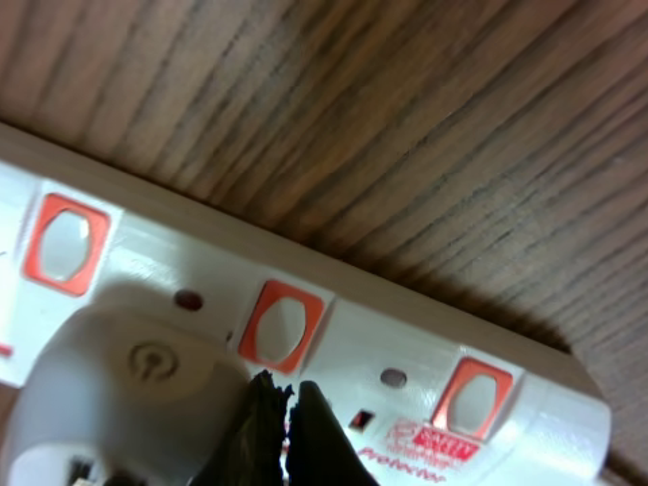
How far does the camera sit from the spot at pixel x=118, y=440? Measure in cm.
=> 8 cm from the camera.
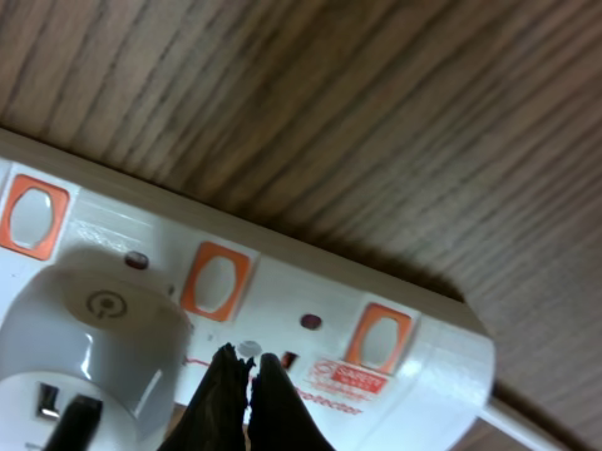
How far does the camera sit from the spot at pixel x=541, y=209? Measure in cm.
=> 14 cm from the camera.
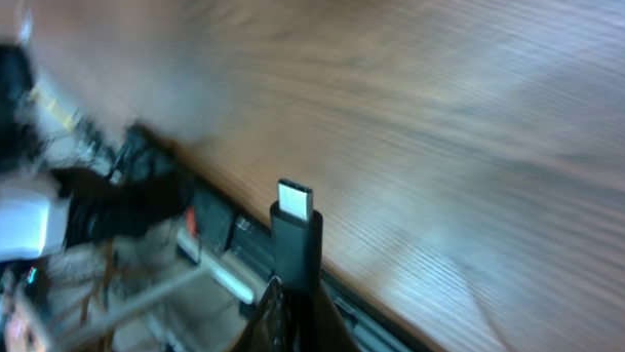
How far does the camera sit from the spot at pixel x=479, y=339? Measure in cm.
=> 28 cm from the camera.
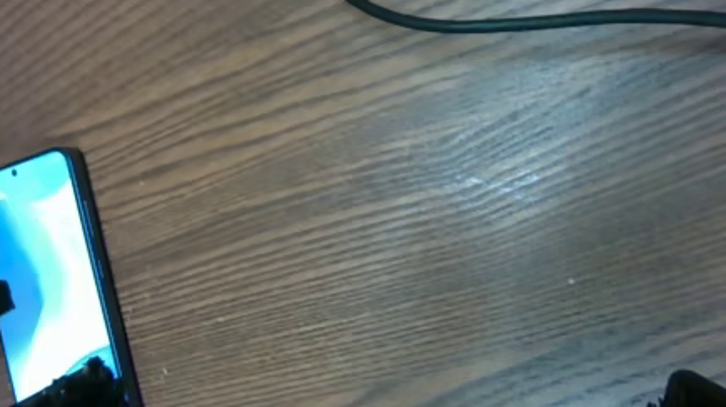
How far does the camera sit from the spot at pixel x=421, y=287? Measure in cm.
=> 22 cm from the camera.
